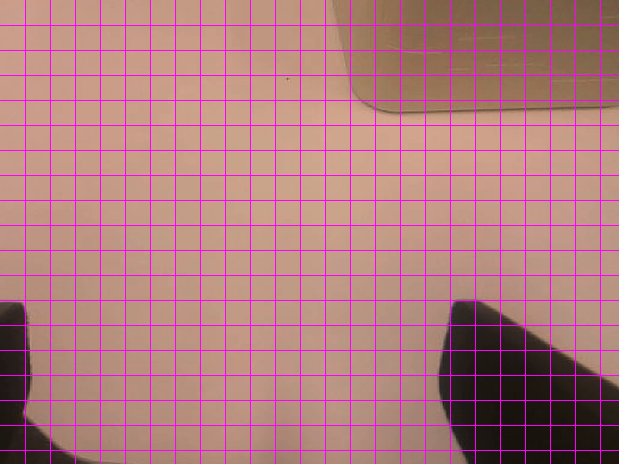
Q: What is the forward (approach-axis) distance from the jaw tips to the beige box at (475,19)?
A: ~25.8 centimeters
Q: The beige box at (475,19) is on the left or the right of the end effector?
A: right
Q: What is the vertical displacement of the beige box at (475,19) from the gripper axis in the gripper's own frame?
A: up: 3.9 centimeters
